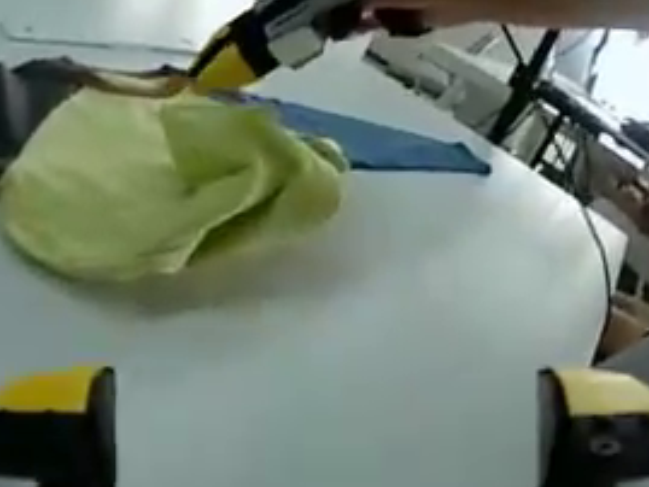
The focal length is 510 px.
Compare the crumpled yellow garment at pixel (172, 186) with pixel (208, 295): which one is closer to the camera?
pixel (208, 295)
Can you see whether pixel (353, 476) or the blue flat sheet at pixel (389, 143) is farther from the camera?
blue flat sheet at pixel (389, 143)
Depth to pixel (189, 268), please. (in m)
0.291
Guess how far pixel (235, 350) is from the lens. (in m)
0.254
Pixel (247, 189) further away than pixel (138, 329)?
Yes.
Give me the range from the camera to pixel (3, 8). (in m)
0.472
